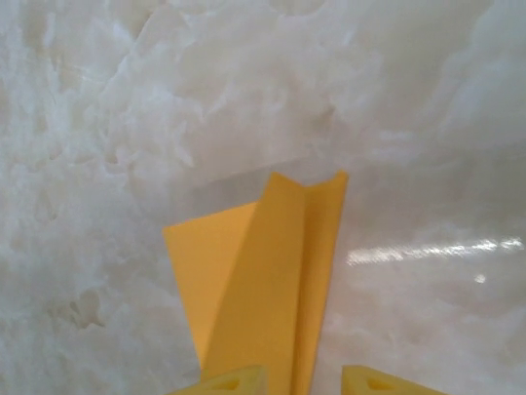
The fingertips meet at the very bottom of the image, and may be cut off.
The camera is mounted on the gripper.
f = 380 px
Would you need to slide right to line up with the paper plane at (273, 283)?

nope

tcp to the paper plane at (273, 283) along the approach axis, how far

0.076 m

